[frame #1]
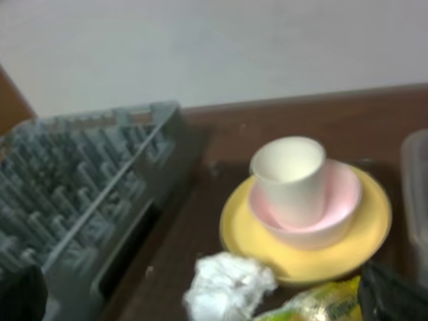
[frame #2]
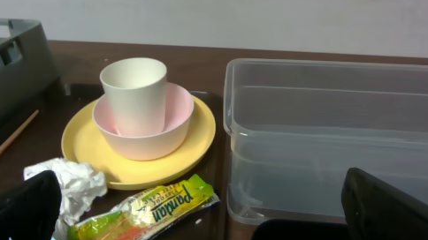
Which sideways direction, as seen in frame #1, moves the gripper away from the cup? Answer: left
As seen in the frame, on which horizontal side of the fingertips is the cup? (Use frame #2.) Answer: left
